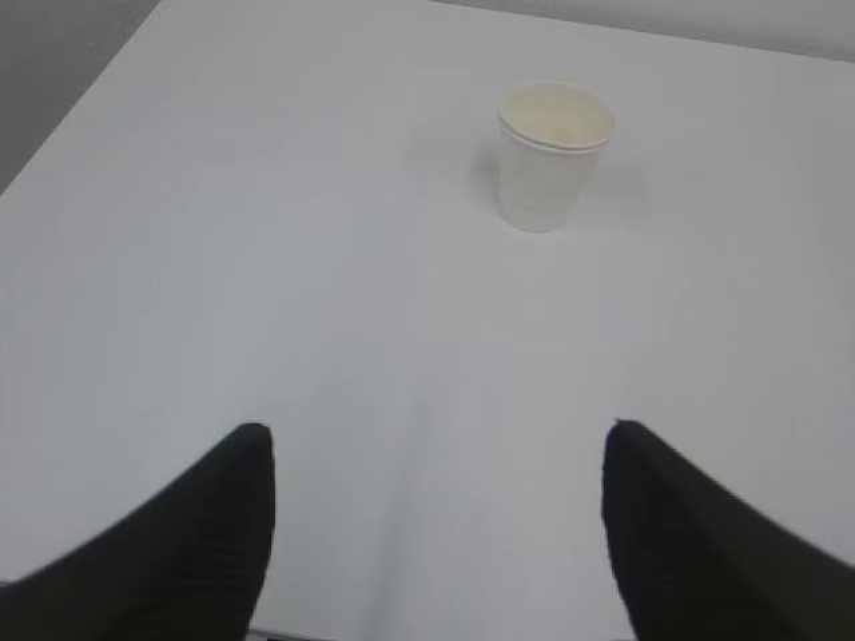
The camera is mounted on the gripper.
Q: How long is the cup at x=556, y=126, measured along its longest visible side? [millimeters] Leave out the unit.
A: 102
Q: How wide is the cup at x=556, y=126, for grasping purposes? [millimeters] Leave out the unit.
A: 66
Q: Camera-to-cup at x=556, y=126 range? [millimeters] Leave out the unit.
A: 472
